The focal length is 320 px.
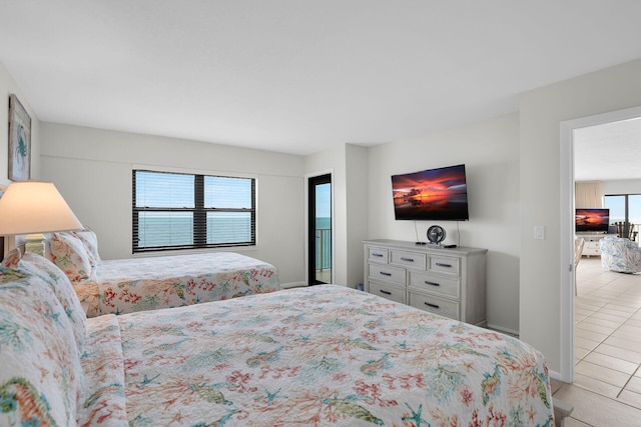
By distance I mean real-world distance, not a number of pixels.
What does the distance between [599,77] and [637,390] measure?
2.31 m

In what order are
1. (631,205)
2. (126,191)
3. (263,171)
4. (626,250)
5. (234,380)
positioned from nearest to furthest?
(234,380) → (126,191) → (263,171) → (626,250) → (631,205)

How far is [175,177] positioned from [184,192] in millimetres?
249

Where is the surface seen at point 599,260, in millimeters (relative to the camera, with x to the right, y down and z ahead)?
(7280, 1229, 8297)

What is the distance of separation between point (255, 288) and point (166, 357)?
191 centimetres

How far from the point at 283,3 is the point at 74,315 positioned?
177 centimetres

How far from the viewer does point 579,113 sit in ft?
8.02

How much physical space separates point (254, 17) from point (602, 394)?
11.2ft

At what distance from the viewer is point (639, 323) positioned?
3646 mm

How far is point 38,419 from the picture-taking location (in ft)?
1.95

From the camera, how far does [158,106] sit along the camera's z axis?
3184 millimetres

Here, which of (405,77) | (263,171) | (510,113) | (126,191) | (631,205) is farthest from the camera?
(631,205)

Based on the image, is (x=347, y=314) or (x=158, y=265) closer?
(x=347, y=314)

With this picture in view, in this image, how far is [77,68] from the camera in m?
2.38

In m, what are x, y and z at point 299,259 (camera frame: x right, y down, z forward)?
(-0.36, 0.82, 5.63)

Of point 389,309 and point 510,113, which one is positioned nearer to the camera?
point 389,309

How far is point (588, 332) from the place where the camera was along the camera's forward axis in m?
3.40

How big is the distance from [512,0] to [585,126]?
1.35 meters

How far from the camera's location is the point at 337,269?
4.98 metres

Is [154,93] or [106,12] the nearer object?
[106,12]

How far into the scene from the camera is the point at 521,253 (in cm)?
280

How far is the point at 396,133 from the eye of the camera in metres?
4.24

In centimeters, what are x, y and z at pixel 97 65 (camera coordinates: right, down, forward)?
(-163, -108, 232)
